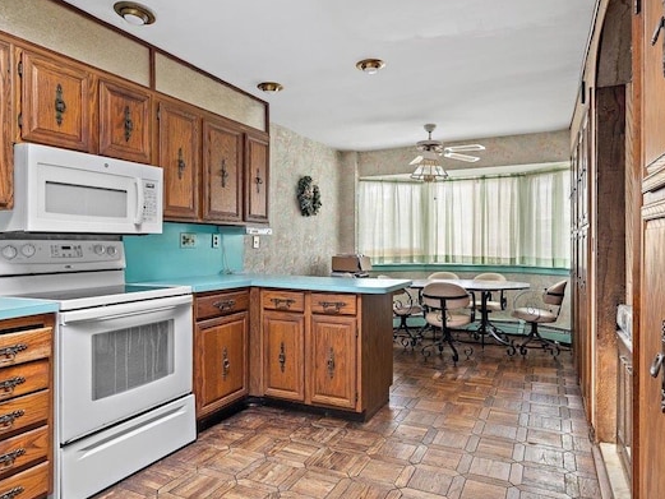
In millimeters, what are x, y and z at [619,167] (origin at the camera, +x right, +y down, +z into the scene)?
(1534, -436, 2341)

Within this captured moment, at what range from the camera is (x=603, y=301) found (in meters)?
2.38

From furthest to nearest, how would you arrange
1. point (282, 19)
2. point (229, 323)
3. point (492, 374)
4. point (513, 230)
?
point (513, 230)
point (492, 374)
point (229, 323)
point (282, 19)

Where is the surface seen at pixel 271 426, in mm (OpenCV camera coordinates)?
(-384, 1122, 2909)

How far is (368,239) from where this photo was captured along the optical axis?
645 centimetres

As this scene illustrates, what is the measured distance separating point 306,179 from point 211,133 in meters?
2.12

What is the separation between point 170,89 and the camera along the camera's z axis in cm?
305

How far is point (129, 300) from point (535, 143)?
4.57 metres

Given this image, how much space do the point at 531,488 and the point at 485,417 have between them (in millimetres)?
852

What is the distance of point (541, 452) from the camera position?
97.2 inches

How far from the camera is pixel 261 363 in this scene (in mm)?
3210

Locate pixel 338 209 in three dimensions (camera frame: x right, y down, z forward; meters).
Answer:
(0.09, -0.55, 6.20)

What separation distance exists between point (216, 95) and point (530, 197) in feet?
13.2

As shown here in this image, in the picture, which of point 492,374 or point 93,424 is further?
point 492,374

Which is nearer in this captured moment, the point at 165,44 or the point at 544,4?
the point at 544,4

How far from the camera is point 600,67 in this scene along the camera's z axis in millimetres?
2286

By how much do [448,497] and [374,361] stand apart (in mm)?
1096

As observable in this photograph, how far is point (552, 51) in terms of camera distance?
9.44ft

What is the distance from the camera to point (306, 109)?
14.0ft

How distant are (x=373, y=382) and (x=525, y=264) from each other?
3425mm

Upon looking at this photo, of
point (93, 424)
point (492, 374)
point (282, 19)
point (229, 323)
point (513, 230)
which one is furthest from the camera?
point (513, 230)

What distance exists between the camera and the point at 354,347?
2.90 meters
